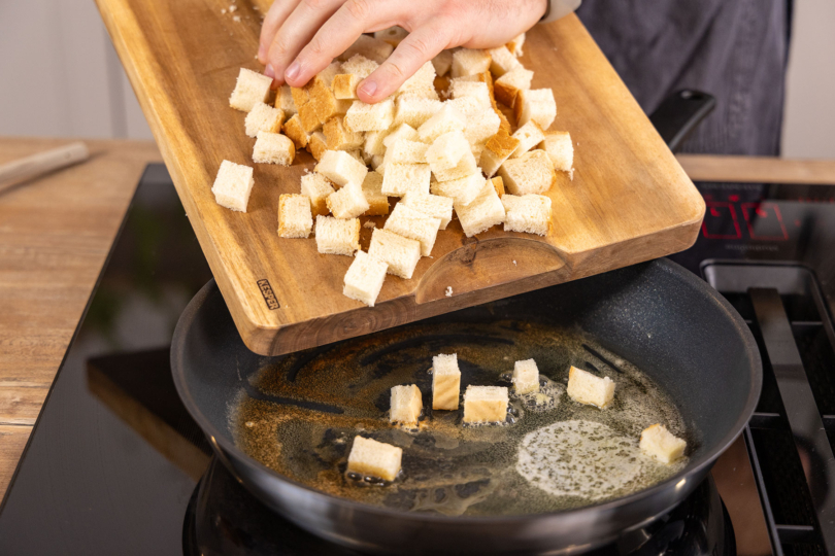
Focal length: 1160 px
Operator: how long is the white bread cube near [413, 227] actually, not in the image
Robot: 25 millimeters
Operator: I need the width of the frying pan handle near [681, 115].
Robot: 26 millimeters
Operator: Estimate the real-world distance between the white bread cube near [413, 227] and the frying pan handle near [681, 115].
Robot: 239 millimeters
Operator: depth check: the white bread cube near [413, 227] vs the frying pan handle near [681, 115], which is farther
Robot: the frying pan handle
